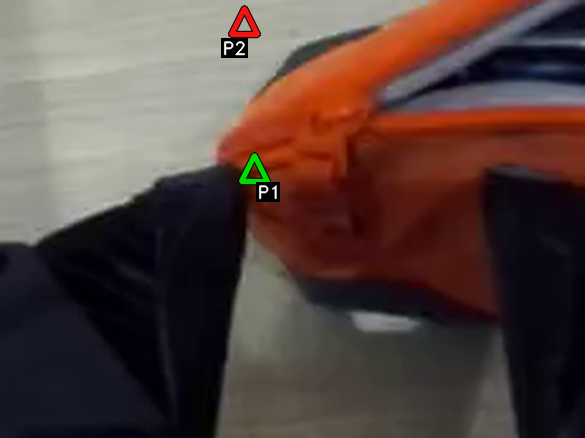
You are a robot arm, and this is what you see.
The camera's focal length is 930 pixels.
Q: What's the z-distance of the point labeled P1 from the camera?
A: 20.6 cm.
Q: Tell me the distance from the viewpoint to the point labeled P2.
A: 28.6 cm.
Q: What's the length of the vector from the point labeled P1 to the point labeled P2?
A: 9.5 cm.
